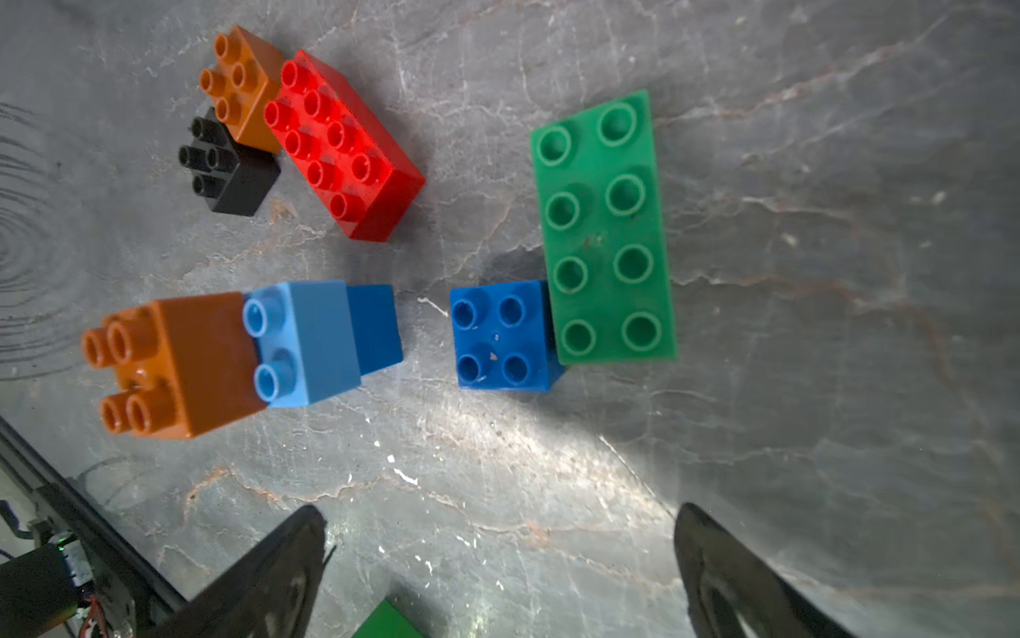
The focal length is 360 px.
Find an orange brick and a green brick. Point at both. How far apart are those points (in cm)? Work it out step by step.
Orange brick: at (178, 346), depth ≈ 8.5 cm
Green brick: at (593, 153), depth ≈ 9.3 cm
Offset in the image plane ≈ 11.1 cm
Depth offset = 9.3 - 8.5 = 0.8 cm
Total distance = √(offset in the image plane² + depth offset²) = √(11.1² + 0.8²) = 11.1 cm
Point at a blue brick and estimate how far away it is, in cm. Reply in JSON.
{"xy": [501, 315], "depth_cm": 10.8}
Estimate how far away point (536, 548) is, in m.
0.136
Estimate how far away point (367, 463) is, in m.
0.169
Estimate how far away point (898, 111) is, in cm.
8.4
